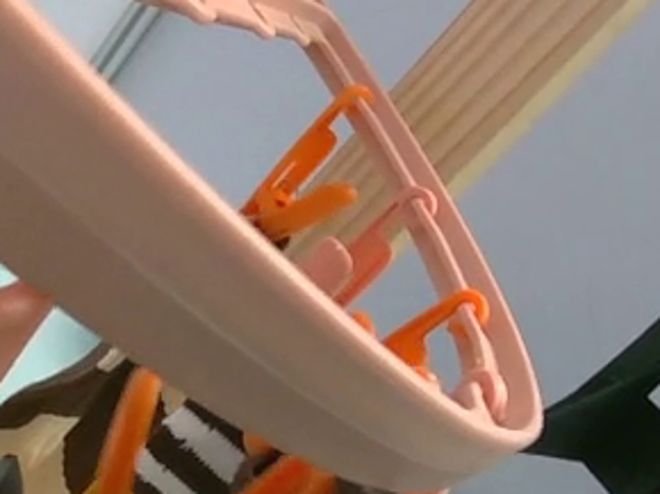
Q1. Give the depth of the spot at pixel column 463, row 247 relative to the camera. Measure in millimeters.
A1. Around 286 mm.

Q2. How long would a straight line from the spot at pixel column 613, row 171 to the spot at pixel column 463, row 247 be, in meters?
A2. Around 0.717 m.

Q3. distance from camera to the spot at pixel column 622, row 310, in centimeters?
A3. Around 97.3 cm.

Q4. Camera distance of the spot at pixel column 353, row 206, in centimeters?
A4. Around 36.1 cm.

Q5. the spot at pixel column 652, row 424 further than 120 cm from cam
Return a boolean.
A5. False

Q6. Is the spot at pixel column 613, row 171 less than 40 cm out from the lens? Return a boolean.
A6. False

